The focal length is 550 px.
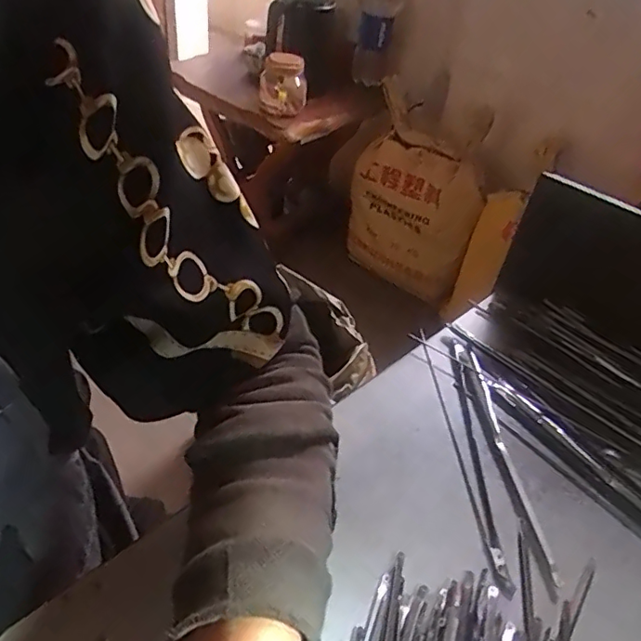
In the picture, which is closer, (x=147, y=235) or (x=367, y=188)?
(x=147, y=235)

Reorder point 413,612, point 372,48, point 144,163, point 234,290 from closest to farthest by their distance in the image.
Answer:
point 144,163
point 234,290
point 413,612
point 372,48

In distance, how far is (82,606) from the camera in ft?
0.886

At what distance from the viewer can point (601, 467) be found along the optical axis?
35.7 centimetres

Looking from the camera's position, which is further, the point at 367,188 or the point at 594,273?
the point at 367,188

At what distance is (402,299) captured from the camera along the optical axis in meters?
1.649

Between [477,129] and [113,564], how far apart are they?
1153 mm

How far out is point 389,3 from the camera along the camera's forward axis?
3.893ft

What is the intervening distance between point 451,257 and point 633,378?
1050 millimetres

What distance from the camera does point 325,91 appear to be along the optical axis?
121.2cm

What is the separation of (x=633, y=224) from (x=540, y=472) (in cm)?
19.8

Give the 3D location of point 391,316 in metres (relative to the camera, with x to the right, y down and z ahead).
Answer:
(0.221, -0.013, 1.702)

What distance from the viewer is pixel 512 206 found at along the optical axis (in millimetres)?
1262

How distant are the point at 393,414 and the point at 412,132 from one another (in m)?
1.104

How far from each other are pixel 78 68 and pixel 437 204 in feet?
4.022

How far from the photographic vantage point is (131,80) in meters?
0.180

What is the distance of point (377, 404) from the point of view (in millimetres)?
383

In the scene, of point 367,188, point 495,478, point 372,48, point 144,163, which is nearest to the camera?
point 144,163

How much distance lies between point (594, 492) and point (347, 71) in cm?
129.2

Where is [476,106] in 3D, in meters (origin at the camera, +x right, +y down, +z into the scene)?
(0.337, -0.464, 1.188)

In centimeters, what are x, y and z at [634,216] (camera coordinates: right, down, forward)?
(23.3, -7.7, 40.8)

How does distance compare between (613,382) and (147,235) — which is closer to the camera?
(147,235)

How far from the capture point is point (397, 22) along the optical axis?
3.954 feet
